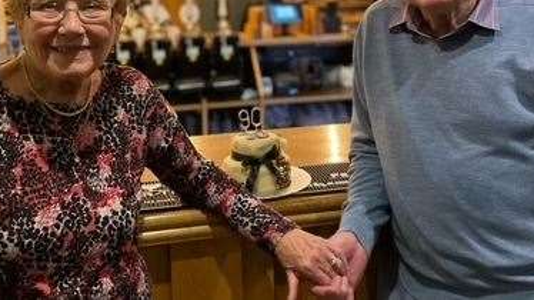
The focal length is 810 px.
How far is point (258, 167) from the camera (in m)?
1.858
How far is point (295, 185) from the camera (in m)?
1.912
